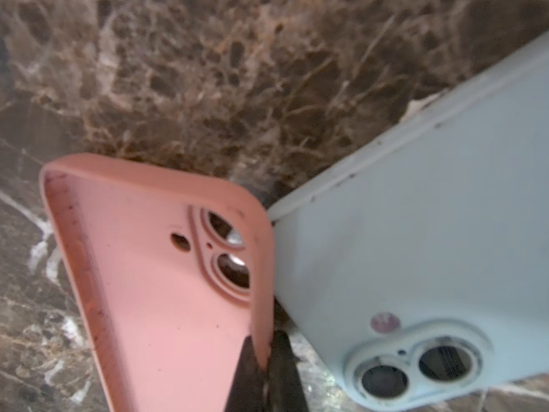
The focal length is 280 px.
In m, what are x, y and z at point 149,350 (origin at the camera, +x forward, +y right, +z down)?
(0.116, -0.051, 0.055)

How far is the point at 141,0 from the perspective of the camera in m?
0.067

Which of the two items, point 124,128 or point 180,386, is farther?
point 180,386

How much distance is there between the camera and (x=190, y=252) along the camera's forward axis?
8.9 cm

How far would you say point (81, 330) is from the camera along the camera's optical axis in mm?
123

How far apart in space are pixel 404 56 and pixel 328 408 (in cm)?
11.9

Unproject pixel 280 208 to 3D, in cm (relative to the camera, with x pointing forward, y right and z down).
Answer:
(7.3, 0.2, 0.1)

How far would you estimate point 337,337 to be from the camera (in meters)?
0.084

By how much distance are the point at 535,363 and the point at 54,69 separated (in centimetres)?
15.3

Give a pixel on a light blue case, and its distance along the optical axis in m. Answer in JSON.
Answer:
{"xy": [494, 222], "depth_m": 0.064}

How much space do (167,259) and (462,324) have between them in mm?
86

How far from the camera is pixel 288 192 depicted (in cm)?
8.1

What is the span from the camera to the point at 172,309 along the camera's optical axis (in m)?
0.103

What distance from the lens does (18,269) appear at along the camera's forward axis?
0.374 ft

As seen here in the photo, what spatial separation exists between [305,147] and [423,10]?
0.124 feet

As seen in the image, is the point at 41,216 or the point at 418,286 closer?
the point at 418,286

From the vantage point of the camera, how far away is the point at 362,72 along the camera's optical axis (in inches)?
2.59
